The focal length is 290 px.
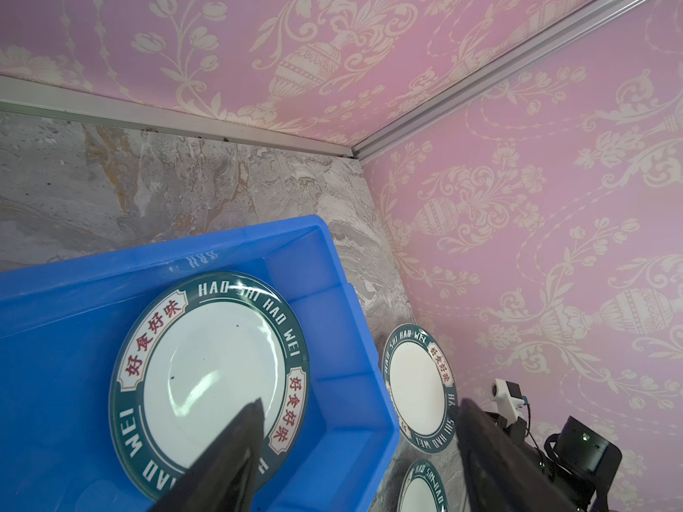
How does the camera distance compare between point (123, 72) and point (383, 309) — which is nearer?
point (123, 72)

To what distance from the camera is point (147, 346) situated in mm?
228

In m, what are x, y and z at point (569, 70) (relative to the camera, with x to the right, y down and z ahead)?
(0.401, -0.305, 0.470)

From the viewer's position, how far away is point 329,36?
31.4 cm

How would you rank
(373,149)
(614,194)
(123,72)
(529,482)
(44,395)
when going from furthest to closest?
(373,149), (614,194), (123,72), (44,395), (529,482)

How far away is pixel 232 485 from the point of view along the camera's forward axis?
0.08m

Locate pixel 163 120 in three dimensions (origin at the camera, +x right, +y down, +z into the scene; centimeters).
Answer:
(-19.0, -13.7, 32.2)

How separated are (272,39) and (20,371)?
31.4cm

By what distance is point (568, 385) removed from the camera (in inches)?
22.22

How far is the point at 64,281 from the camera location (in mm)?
142

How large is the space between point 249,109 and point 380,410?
387 mm

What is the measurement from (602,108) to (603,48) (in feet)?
0.29

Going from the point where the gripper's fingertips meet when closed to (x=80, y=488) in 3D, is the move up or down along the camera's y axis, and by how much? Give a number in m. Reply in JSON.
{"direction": "down", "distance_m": 0.084}

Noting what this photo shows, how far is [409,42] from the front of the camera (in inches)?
14.71

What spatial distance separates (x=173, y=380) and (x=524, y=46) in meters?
0.67

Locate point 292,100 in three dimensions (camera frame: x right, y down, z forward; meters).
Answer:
(-0.068, -0.205, 0.408)

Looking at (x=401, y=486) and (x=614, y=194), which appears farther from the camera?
(x=614, y=194)

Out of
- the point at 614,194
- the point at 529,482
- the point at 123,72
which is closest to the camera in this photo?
the point at 529,482

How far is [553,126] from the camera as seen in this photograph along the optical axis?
497 mm

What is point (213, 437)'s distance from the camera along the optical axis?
0.25 metres

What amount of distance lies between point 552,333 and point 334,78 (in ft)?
1.99

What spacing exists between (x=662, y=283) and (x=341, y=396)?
0.58m

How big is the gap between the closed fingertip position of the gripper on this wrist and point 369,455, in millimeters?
231

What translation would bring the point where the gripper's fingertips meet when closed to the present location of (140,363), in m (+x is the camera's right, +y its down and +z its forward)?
(-0.151, 0.024, 0.126)

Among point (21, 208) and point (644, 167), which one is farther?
point (644, 167)

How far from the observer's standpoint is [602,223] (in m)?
0.49

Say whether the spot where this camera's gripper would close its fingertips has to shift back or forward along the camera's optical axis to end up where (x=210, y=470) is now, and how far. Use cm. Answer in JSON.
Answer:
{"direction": "back", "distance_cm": 2.6}
